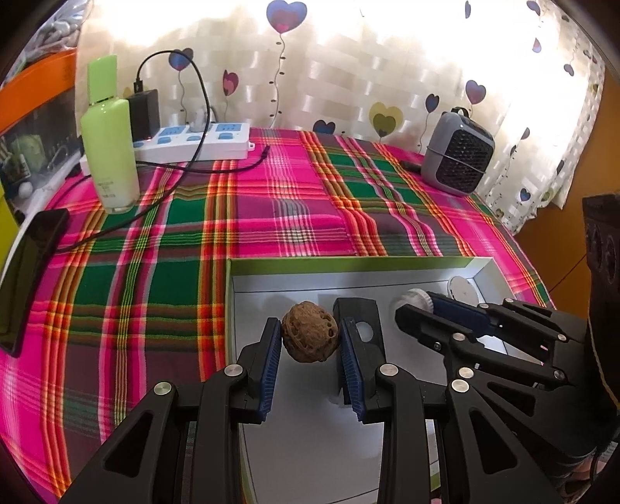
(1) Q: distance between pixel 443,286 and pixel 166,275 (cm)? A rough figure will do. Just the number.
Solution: 23
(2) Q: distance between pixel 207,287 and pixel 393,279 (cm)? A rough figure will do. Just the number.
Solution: 14
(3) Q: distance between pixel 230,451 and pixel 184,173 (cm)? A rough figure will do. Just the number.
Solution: 26
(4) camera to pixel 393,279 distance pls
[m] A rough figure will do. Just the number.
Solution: 0.18
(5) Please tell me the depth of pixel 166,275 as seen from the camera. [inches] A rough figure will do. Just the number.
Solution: 6
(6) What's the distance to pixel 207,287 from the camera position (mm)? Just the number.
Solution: 152
